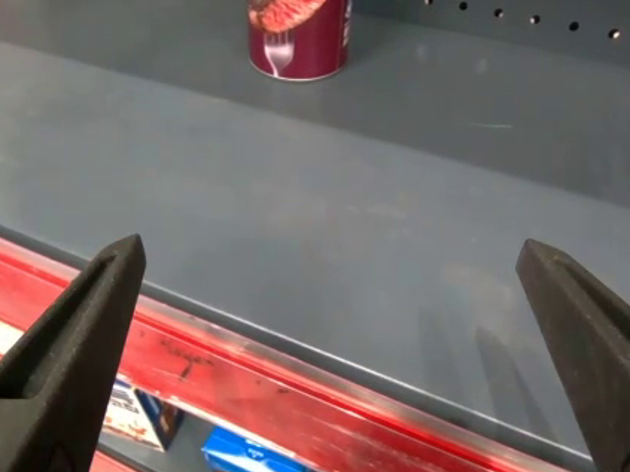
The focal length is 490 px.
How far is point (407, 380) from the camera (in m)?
0.157
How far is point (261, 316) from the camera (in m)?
0.172
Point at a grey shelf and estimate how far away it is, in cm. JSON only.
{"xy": [390, 194], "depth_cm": 21.0}
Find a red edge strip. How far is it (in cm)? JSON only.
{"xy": [273, 402], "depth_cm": 16.9}
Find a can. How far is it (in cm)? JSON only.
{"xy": [300, 33], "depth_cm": 26.6}
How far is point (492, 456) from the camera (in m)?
0.142
